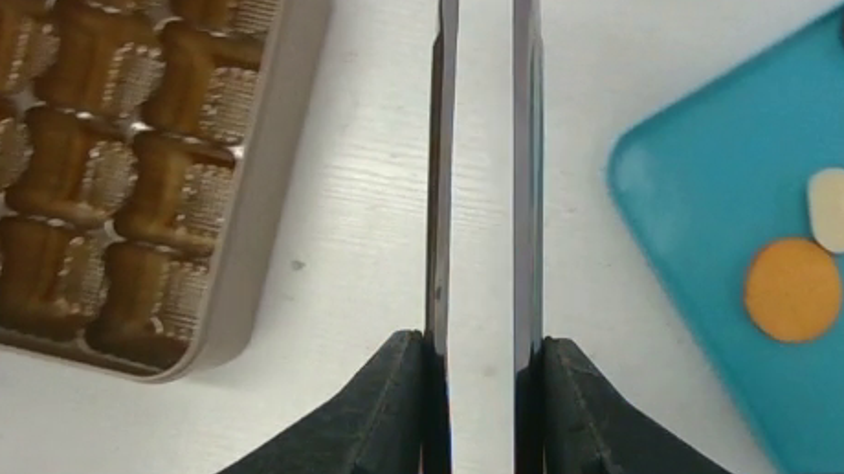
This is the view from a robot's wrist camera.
- To centre the orange round in the photo, should the camera be panned right or left?
- Right
- Is the brown gridded tin located at 39,85's pixel x-coordinate greater than half the image width?
- No
